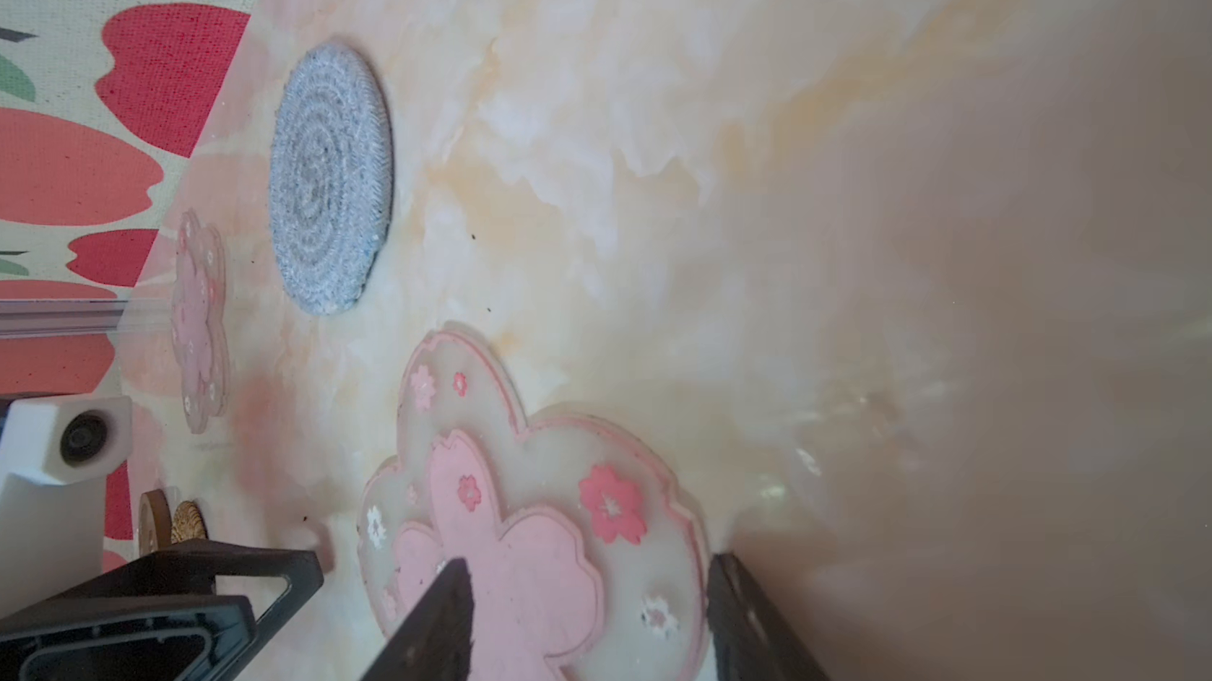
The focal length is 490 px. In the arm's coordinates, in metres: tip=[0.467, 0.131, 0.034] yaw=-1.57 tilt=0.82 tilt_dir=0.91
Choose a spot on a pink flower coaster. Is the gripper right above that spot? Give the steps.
Pink flower coaster: pixel (534, 570)
Spot straight below the gripper: (640, 548)
Offset right in the image ≈ -0.035 m
Offset up in the image ≈ -0.016 m
Image right, in the arm's axes = (cos(yaw), sin(yaw)) = (cos(-1.57), sin(-1.57)) = (0.001, -1.000)
Image up, in the arm's axes = (-sin(yaw), cos(yaw)) = (1.000, 0.001)
Move = offset right × image right + offset up × image up = -0.035 × (0.001, -1.000) + (-0.016) × (1.000, 0.001) = (-0.016, 0.035) m
Goal = tip + move = (0.467, 0.131) + (-0.016, 0.035) = (0.451, 0.166) m
Length of the move = √((-0.016)² + 0.035²) = 0.038 m
Lined up (within 0.02 m)? 0.038 ≥ 0.02, so no
